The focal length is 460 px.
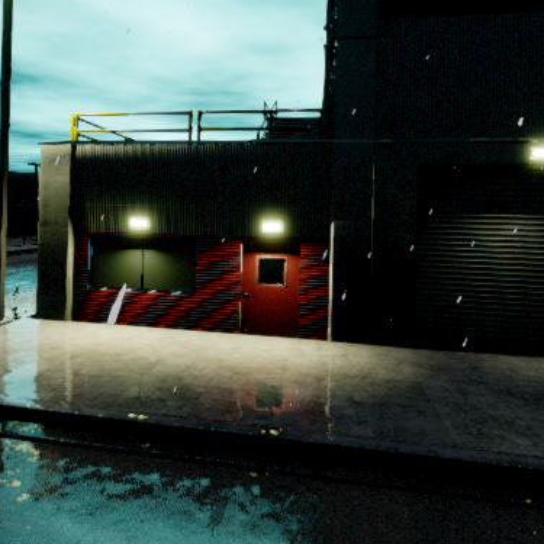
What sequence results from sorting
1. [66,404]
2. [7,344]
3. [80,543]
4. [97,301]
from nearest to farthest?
1. [80,543]
2. [66,404]
3. [7,344]
4. [97,301]

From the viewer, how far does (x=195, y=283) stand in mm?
12316

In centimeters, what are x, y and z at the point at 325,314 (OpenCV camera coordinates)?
(127, 96, 1198)

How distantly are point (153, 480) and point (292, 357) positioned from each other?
191 inches

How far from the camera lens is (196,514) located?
214 inches

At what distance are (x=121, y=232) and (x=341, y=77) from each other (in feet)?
23.0

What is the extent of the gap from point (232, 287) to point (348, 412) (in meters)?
5.29

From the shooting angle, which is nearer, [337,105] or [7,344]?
[7,344]

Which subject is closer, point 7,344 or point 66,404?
point 66,404

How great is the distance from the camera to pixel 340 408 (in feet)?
25.7

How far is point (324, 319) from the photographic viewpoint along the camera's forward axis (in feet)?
39.4

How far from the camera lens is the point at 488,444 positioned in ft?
22.8

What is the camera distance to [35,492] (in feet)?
18.3

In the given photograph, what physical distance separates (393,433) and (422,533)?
173cm

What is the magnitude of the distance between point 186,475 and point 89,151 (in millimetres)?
9282

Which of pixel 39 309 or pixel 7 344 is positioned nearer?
pixel 7 344

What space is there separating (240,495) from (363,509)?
4.60ft

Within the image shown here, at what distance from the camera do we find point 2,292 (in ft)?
39.0

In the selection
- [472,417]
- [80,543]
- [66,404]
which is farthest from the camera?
[472,417]

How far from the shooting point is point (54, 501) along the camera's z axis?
5.44 m

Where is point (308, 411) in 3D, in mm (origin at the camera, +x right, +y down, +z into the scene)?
(515, 2098, 7659)

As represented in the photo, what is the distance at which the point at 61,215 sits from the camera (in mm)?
12223

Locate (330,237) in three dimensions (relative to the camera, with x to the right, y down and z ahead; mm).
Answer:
(1394, -945, 11745)
